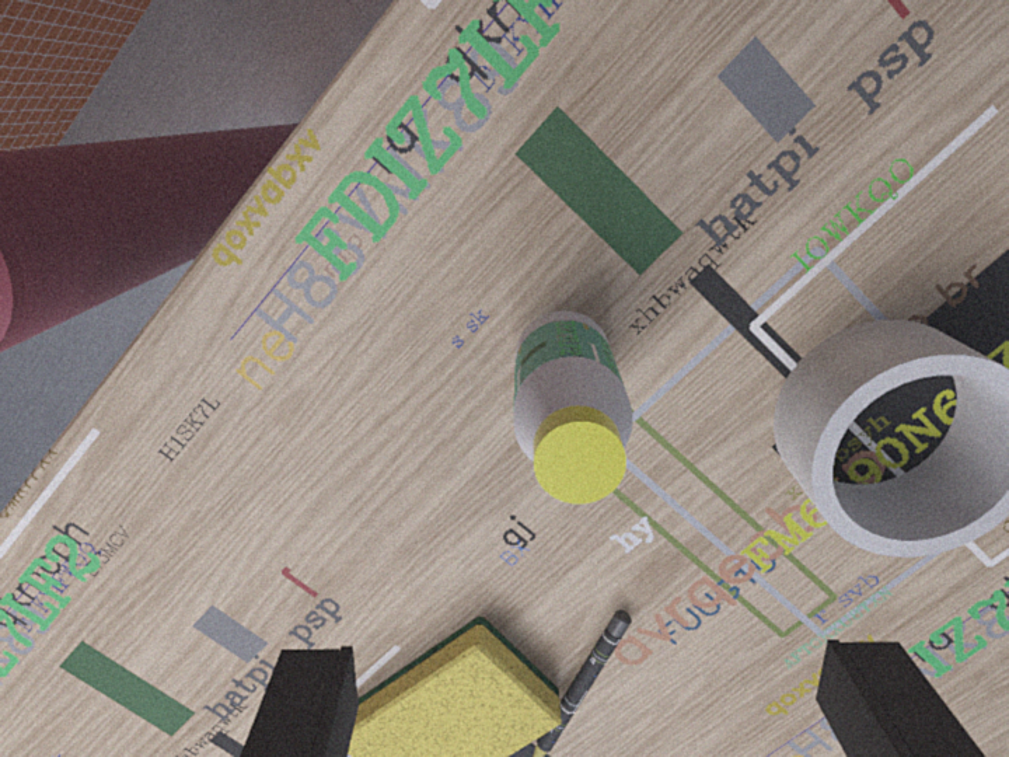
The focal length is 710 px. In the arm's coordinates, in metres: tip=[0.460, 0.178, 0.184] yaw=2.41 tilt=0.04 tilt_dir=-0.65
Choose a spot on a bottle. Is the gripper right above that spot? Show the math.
Bottle: pixel (571, 407)
Going straight down, the gripper lands at: (561, 439)
Offset right in the image ≈ 0.004 m
Offset up in the image ≈ 0.006 m
Image right, in the arm's axes = (cos(yaw), sin(yaw)) = (cos(2.41), sin(2.41)) = (-0.744, 0.668)
Image up, in the arm's axes = (-sin(yaw), cos(yaw)) = (-0.668, -0.744)
Move = offset right * image right + offset up * image up = 0.004 * (-0.744, 0.668) + 0.006 * (-0.668, -0.744) = (-0.007, -0.002) m
New position = tip + move = (0.460, 0.178) + (-0.007, -0.002) = (0.453, 0.176) m
Length of the move = sqrt((-0.007)^2 + (-0.002)^2) = 0.007 m
Lined up (within 0.02 m)? 0.007 < 0.02, so yes
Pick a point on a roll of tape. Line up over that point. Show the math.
Roll of tape: pixel (931, 489)
Going straight down, the gripper lands at: (561, 439)
Offset right in the image ≈ 0.176 m
Offset up in the image ≈ -0.066 m
Image right, in the arm's axes = (cos(yaw), sin(yaw)) = (cos(2.41), sin(2.41)) = (-0.744, 0.668)
Image up, in the arm's axes = (-sin(yaw), cos(yaw)) = (-0.668, -0.744)
Move = offset right * image right + offset up * image up = 0.176 * (-0.744, 0.668) + (-0.066) * (-0.668, -0.744) = (-0.087, 0.167) m
New position = tip + move = (0.460, 0.178) + (-0.087, 0.167) = (0.373, 0.345) m
Length of the move = sqrt((-0.087)^2 + 0.167^2) = 0.188 m
Lined up before moving (within 0.02 m)? 0.188 >= 0.02, so no
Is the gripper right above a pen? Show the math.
Pen: pixel (586, 677)
Going straight down, the gripper lands at: (561, 439)
Offset right in the image ≈ 0.022 m
Offset up in the image ≈ -0.188 m
Image right, in the arm's axes = (cos(yaw), sin(yaw)) = (cos(2.41), sin(2.41)) = (-0.744, 0.668)
Image up, in the arm's axes = (-sin(yaw), cos(yaw)) = (-0.668, -0.744)
Move = offset right * image right + offset up * image up = 0.022 * (-0.744, 0.668) + (-0.188) * (-0.668, -0.744) = (0.109, 0.155) m
New position = tip + move = (0.460, 0.178) + (0.109, 0.155) = (0.569, 0.333) m
Length of the move = sqrt(0.109^2 + 0.155^2) = 0.189 m
Lined up (within 0.02 m)? 0.189 >= 0.02, so no
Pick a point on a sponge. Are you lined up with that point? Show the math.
Sponge: pixel (458, 701)
Going straight down, the gripper lands at: (561, 439)
Offset right in the image ≈ -0.045 m
Offset up in the image ≈ -0.191 m
Image right, in the arm's axes = (cos(yaw), sin(yaw)) = (cos(2.41), sin(2.41)) = (-0.744, 0.668)
Image up, in the arm's axes = (-sin(yaw), cos(yaw)) = (-0.668, -0.744)
Move = offset right * image right + offset up * image up = -0.045 * (-0.744, 0.668) + (-0.191) * (-0.668, -0.744) = (0.161, 0.112) m
New position = tip + move = (0.460, 0.178) + (0.161, 0.112) = (0.621, 0.290) m
Length of the move = sqrt(0.161^2 + 0.112^2) = 0.196 m
Lined up (within 0.02 m)? 0.196 >= 0.02, so no
